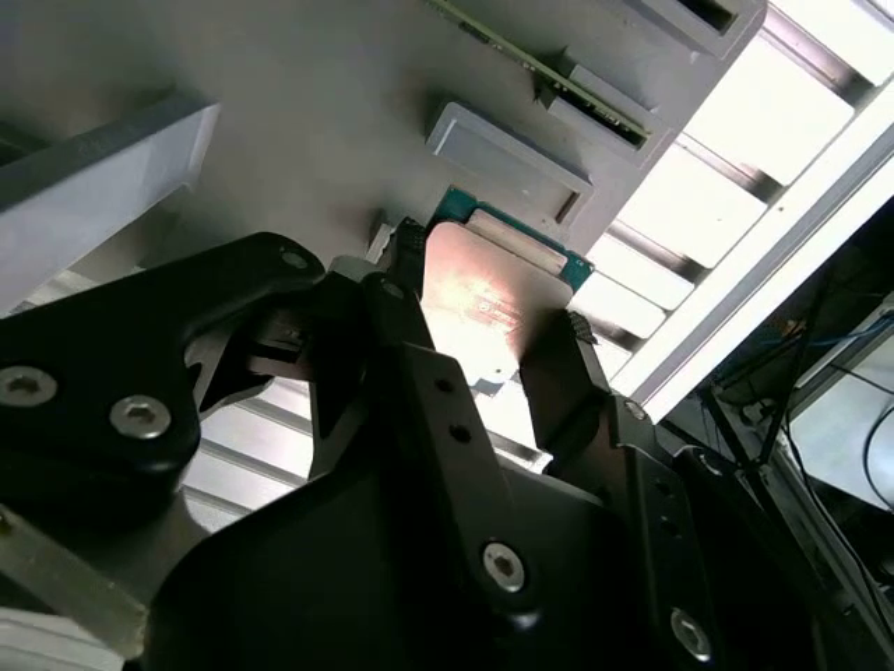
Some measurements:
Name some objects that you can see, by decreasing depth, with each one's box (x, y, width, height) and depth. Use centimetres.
green circuit board: [426, 0, 224, 148]; 16.7 cm
green circuit board: [429, 187, 165, 105]; 13.6 cm
gray metal bracket: [0, 95, 218, 220]; 12.1 cm

